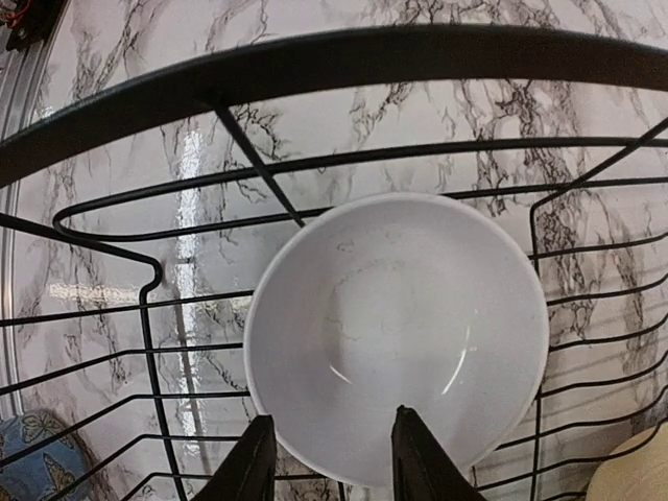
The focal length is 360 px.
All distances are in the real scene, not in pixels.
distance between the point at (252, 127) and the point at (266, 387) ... 152 millimetres.
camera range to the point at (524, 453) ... 180 millimetres.
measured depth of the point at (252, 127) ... 209 millimetres.
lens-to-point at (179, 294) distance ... 204 millimetres.
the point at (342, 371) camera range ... 162 millimetres.
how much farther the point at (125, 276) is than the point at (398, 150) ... 118 millimetres.
